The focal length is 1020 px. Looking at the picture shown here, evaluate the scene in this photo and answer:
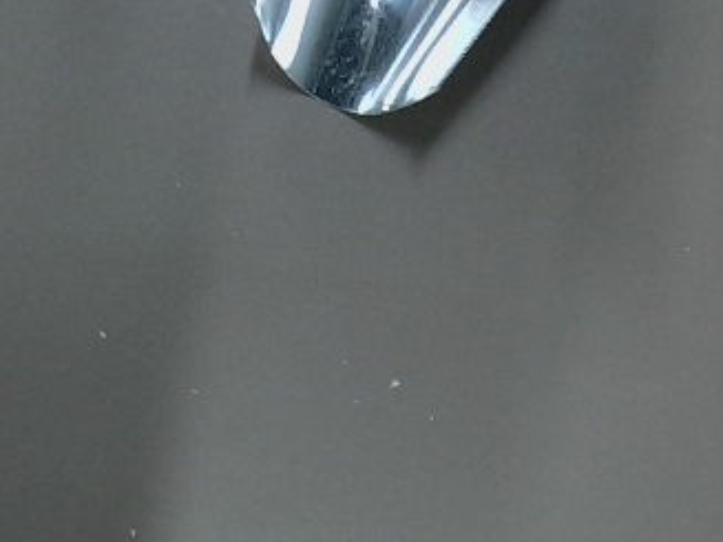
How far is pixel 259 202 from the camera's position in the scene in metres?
0.36

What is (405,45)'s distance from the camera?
348 mm

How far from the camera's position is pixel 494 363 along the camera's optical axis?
1.165 feet

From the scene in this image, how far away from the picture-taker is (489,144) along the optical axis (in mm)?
363

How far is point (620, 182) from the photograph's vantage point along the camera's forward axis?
0.36 meters

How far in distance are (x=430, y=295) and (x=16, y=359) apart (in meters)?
0.14

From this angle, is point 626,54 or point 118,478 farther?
point 626,54

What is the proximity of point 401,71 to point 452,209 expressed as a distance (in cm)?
5.0

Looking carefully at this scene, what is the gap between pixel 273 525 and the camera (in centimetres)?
34.6

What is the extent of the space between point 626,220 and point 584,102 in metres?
0.04

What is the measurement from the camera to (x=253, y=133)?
359 millimetres

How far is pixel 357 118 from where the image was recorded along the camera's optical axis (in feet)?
1.18

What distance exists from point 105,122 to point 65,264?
2.01 inches

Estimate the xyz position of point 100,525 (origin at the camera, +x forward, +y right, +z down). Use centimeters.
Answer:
(34.3, -9.0, 8.7)

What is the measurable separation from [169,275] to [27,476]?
0.09 meters

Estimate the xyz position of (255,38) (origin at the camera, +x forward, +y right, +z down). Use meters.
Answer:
(0.362, -0.037, -0.081)

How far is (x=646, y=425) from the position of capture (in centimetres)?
35.6

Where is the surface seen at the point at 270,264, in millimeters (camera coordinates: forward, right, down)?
(355, -32, -2)

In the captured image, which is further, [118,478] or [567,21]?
[567,21]
